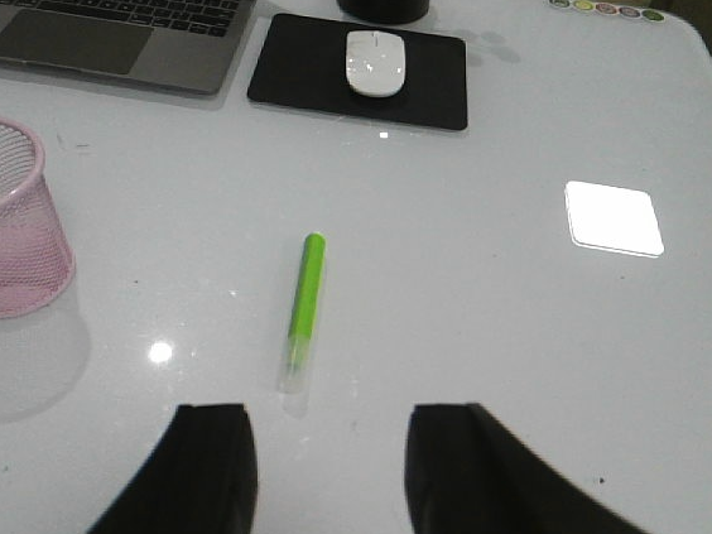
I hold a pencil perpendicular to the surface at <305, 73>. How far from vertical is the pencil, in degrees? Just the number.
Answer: 0
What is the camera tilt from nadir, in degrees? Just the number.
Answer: 41
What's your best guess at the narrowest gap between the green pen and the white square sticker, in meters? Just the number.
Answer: 0.205
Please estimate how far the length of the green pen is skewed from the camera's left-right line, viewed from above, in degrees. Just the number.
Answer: 85
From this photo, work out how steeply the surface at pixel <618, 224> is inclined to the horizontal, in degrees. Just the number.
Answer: 1
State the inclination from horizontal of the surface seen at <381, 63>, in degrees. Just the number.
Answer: 6
